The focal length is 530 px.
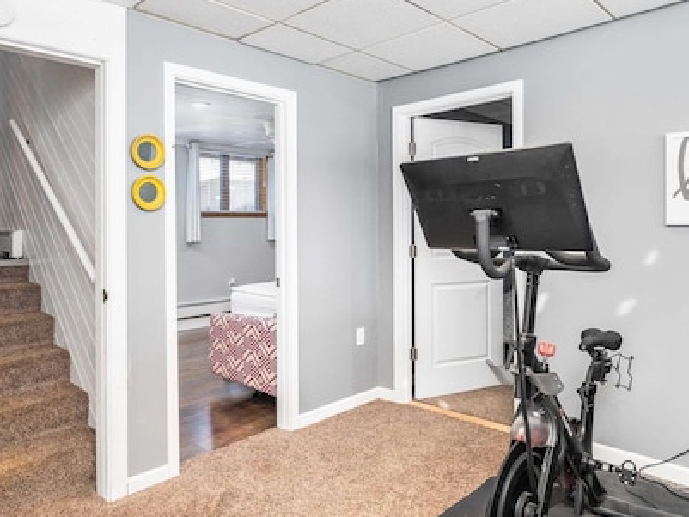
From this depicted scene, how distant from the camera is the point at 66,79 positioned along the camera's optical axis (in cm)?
293

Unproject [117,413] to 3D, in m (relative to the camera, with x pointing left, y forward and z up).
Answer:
(1.11, 2.57, -0.75)

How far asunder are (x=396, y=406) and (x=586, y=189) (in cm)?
196

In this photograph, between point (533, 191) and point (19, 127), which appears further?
point (19, 127)

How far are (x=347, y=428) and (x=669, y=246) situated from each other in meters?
2.11

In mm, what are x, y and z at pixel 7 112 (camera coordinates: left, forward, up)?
(2580, 3850, 1119)

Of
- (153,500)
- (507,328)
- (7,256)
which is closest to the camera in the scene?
(153,500)

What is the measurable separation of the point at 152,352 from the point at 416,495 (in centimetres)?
149

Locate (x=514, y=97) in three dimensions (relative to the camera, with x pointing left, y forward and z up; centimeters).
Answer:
(-103, 319, 99)

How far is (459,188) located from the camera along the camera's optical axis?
1.63 meters

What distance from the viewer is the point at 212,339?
4388 mm

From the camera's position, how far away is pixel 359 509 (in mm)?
2483

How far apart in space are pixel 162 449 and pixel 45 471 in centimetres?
55

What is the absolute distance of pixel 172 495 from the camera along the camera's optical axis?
8.53 feet

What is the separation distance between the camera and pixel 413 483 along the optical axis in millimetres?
2728

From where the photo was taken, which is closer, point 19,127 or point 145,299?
point 145,299

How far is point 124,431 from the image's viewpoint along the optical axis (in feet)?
8.51

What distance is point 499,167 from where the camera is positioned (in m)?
1.51

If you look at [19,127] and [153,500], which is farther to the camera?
[19,127]

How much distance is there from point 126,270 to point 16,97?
2.10m

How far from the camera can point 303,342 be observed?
3.48m

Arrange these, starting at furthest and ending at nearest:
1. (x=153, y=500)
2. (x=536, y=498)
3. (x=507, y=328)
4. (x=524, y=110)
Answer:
(x=507, y=328) → (x=524, y=110) → (x=153, y=500) → (x=536, y=498)

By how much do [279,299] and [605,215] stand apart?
1.96m
